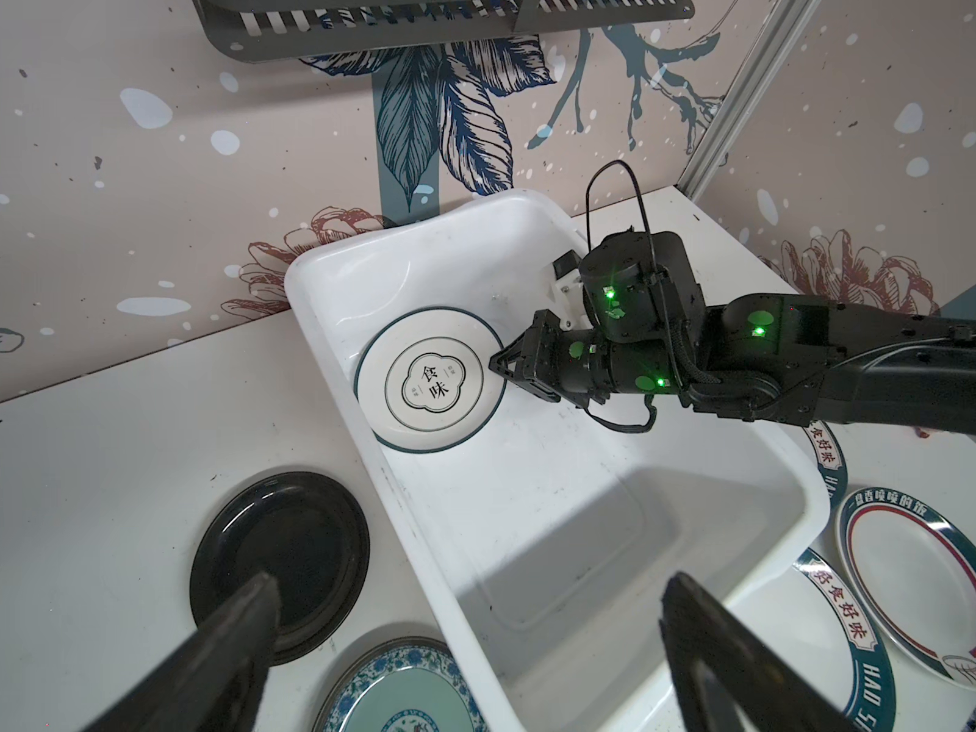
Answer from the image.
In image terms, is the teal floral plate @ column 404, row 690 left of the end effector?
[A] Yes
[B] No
A
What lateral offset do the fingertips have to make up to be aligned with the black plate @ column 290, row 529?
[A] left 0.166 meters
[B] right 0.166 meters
A
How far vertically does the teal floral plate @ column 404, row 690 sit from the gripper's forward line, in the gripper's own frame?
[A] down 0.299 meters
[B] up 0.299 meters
A
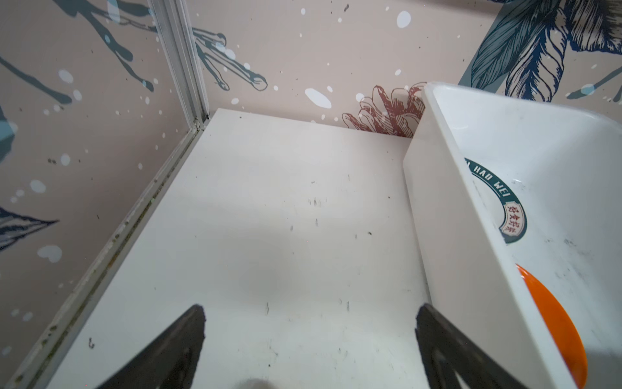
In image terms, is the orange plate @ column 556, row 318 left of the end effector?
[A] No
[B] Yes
A
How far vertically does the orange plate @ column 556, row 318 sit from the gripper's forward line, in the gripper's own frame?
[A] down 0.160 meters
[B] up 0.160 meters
A
